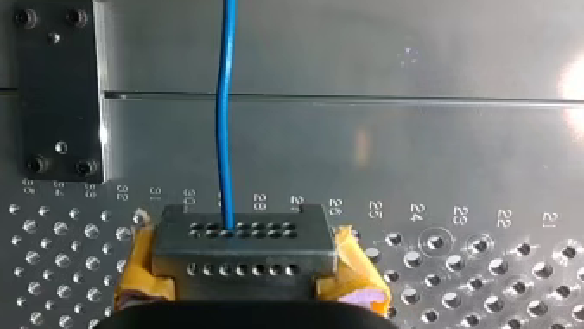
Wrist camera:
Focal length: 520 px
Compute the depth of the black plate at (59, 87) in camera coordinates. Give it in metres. It's about 0.288 metres away.
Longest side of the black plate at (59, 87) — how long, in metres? It's about 0.098 metres long.
